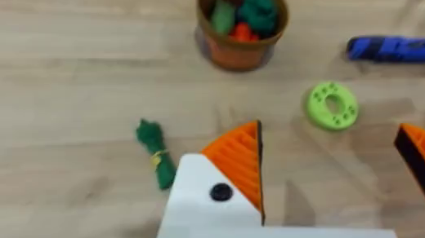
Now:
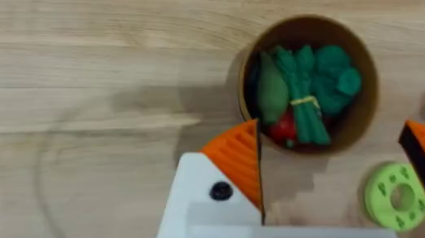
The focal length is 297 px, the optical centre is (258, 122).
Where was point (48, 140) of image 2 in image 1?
[70, 66]
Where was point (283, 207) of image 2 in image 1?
[243, 115]
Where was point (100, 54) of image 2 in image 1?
[108, 16]
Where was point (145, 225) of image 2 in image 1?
[138, 124]
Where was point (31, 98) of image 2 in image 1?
[60, 41]
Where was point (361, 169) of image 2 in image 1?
[302, 91]
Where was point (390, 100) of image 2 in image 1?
[316, 47]
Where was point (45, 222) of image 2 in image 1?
[63, 120]
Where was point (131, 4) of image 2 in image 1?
out of view
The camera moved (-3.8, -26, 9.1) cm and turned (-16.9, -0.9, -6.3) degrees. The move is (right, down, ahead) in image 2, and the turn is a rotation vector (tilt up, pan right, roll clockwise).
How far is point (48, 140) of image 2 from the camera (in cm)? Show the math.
Same point in image 1: (70, 66)
Lens distortion: small
Without the rotation = (70, 66) rotated by (16.9, 0.9, 6.3) degrees = (68, -55)
Shift in y = -55 - 140 = -195 px
Pixels from centre = -55 - 122 = -177 px
Depth = (focal length * move down - pixels from centre * move ahead) / shift = (297 * (-26) - (-177) * 9.1) / (-195) = (-7722 - (-1610.7)) / (-195) = -6111.3 / (-195) = 31.3 cm
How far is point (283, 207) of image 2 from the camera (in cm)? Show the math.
Same point in image 1: (243, 115)
Lens distortion: small
Without the rotation = (243, 115) rotated by (16.9, 0.9, 6.3) degrees = (253, 23)
Shift in y = 23 - 207 = -184 px
Pixels from centre = 23 - 122 = -99 px
Depth = (focal length * move down - pixels from centre * move ahead) / shift = (297 * (-26) - (-99) * 9.1) / (-184) = (-7722 - (-900.9)) / (-184) = -6821.1 / (-184) = 37.1 cm
